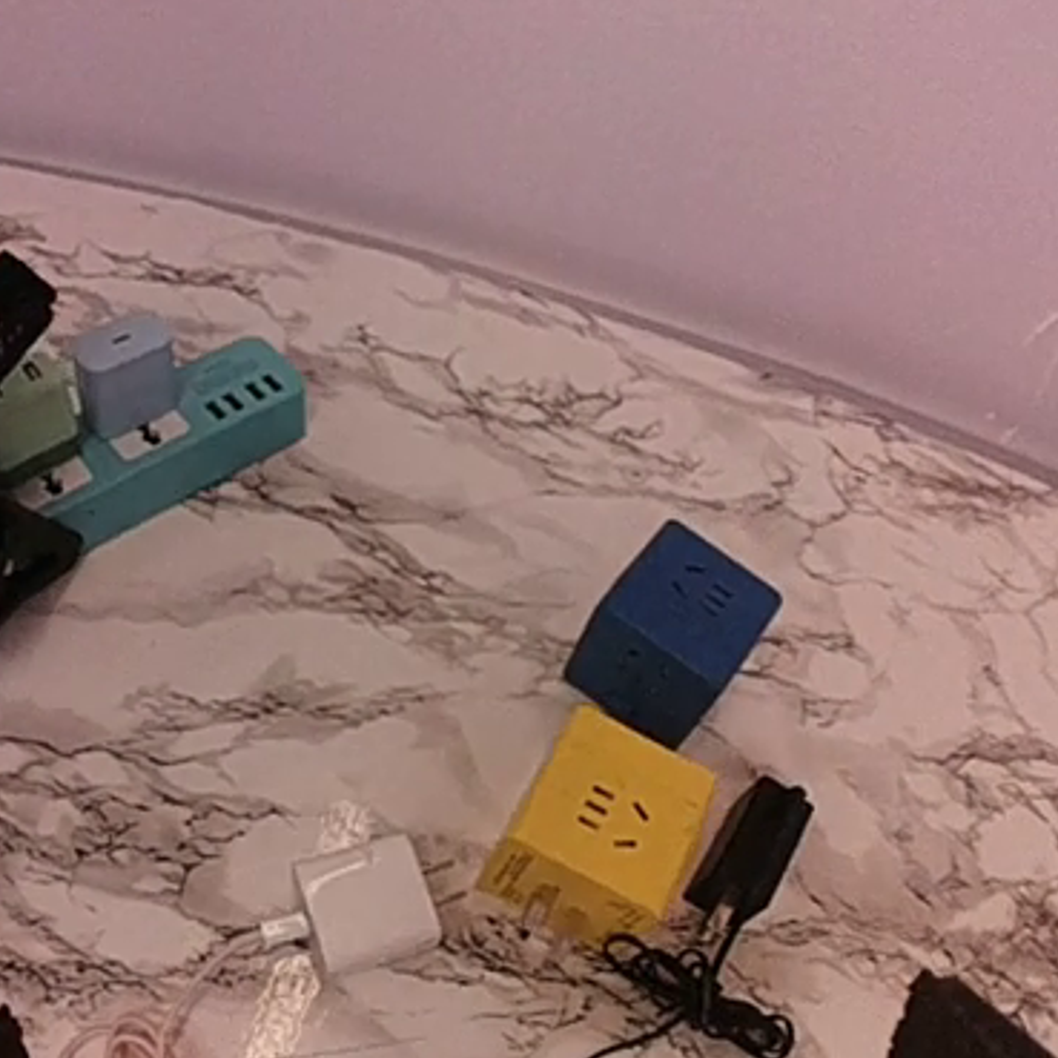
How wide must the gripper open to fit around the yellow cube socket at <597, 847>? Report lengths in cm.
Probably around 5.9 cm.
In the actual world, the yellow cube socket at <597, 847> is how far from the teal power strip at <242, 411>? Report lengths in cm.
It comes to 24.7 cm.
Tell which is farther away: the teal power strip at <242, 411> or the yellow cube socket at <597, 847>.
I think the teal power strip.
